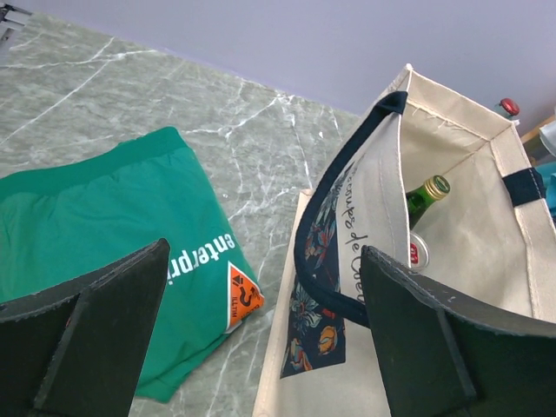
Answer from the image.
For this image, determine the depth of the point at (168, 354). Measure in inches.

Approx. 13.0 in

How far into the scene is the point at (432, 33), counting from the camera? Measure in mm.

Approx. 592 mm

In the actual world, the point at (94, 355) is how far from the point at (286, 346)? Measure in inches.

Approx. 12.7 in

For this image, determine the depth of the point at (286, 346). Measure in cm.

Approx. 38.5 cm

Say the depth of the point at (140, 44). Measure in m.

Approx. 0.583 m

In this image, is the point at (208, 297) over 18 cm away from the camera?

Yes

